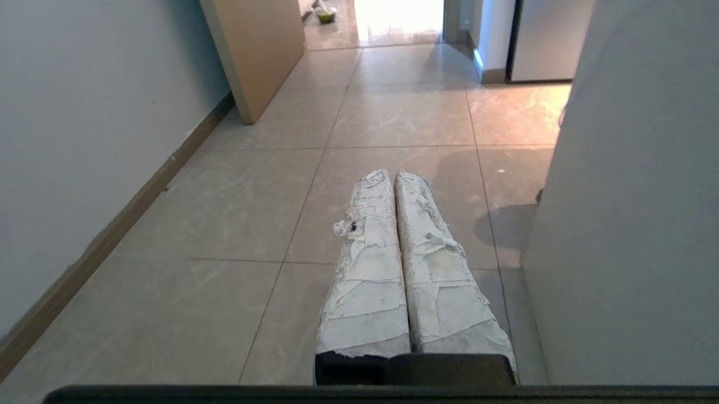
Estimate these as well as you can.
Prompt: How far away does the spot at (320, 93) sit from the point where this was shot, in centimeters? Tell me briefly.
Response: 192.9 cm.

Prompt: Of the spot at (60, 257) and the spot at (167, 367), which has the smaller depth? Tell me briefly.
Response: Should be the spot at (167, 367).

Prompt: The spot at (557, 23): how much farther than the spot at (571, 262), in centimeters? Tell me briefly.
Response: About 92.5 cm.

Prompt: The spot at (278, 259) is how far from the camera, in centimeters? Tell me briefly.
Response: 108.0 cm from the camera.

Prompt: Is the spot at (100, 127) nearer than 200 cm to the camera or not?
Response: yes

